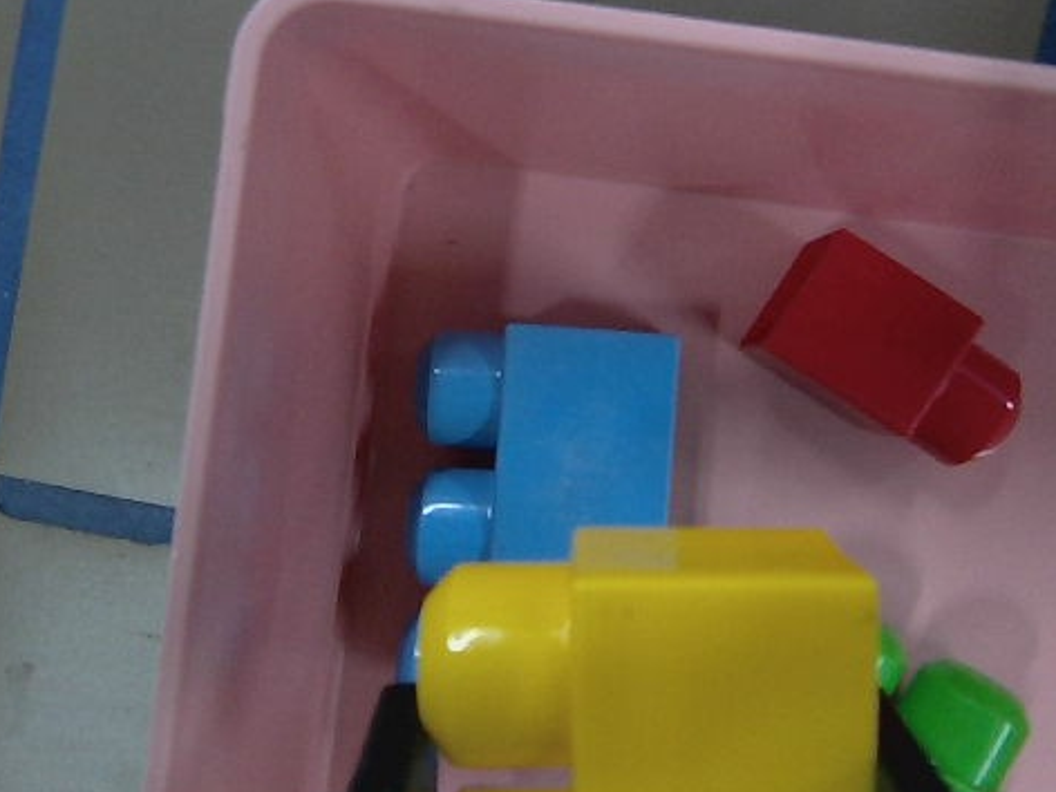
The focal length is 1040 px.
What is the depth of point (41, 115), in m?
0.259
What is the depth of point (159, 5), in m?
0.259
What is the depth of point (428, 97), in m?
0.203
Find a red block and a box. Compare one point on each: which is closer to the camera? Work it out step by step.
Red block: pixel (855, 327), depth ≈ 22.9 cm
Box: pixel (453, 159), depth ≈ 25.6 cm
Depths: 22.9 < 25.6
Closer to the camera: red block
